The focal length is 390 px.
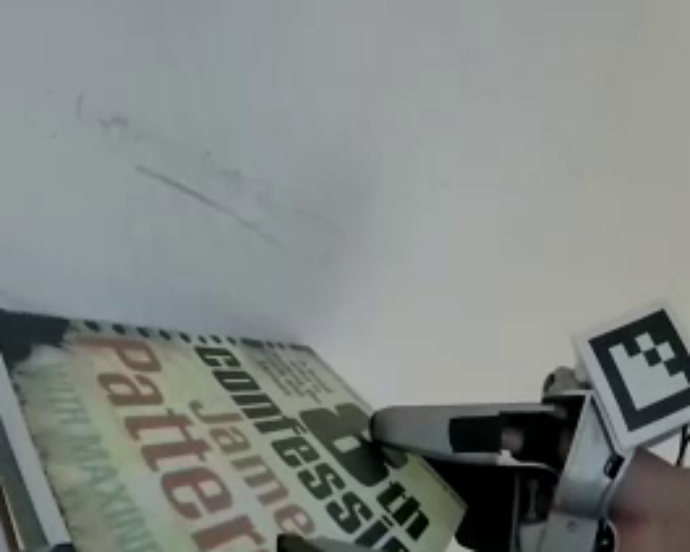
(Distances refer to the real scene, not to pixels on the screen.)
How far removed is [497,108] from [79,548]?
15.05 inches

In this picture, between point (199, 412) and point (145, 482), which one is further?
point (199, 412)

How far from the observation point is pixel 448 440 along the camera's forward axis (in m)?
0.216

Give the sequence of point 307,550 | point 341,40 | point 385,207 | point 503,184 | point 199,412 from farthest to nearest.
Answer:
point 503,184 > point 385,207 > point 341,40 > point 199,412 > point 307,550

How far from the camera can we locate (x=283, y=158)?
0.907ft

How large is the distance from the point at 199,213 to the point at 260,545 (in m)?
0.220

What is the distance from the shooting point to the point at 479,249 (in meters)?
0.369

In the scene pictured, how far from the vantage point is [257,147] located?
26.7 cm

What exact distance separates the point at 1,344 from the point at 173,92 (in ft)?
0.669

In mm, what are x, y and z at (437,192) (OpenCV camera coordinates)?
(73, -65, 335)

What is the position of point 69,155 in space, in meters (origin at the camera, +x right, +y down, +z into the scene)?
(-0.167, -0.088, 0.213)

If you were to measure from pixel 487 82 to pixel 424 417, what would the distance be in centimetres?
25.7

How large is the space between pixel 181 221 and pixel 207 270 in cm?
4.1

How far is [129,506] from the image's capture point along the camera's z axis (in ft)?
0.246

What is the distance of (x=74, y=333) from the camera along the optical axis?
103mm

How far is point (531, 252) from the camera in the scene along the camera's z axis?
0.396 meters

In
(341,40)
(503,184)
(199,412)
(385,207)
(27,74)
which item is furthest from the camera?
(503,184)

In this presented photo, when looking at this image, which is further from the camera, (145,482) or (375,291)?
(375,291)

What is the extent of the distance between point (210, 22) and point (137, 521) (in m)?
0.277

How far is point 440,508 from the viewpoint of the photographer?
21.5cm

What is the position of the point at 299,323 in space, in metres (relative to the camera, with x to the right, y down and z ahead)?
(-0.035, 0.037, 0.318)

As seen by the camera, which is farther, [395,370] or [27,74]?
[395,370]

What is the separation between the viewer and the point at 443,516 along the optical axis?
210 millimetres
